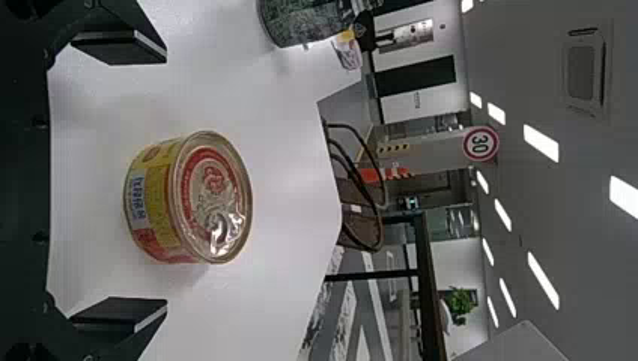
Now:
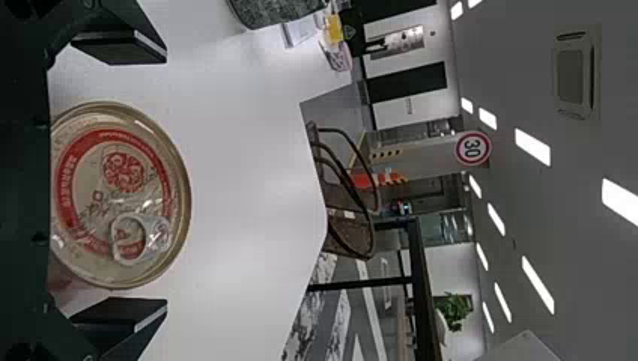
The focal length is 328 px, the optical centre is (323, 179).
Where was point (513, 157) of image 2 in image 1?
[522, 153]
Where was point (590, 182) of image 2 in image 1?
[597, 180]
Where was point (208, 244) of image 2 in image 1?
[254, 234]
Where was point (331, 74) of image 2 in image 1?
[343, 73]
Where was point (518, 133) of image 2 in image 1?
[526, 128]
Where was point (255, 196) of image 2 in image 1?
[285, 194]
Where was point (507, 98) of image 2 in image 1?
[517, 93]
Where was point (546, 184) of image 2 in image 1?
[555, 181]
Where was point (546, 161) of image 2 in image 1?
[555, 157]
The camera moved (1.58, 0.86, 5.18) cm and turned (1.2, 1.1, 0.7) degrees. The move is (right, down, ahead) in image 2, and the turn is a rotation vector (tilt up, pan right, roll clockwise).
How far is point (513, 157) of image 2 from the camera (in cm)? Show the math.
Same point in image 1: (522, 153)
Lens distortion: small
Corrected for the turn = (522, 153) rotated by (-1.2, -1.1, -0.7) degrees = (513, 158)
Disparity in y = 158 - 157 = 1 px, too small to triangulate
Depth ≈ 490.1 cm
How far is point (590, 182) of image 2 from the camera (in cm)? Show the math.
Same point in image 1: (597, 180)
Lens distortion: small
Corrected for the turn = (597, 180) rotated by (-1.2, -1.1, -0.7) degrees = (587, 184)
Disparity in x = 587 - 590 = -3 px, too small to triangulate
Depth ≈ 318.0 cm
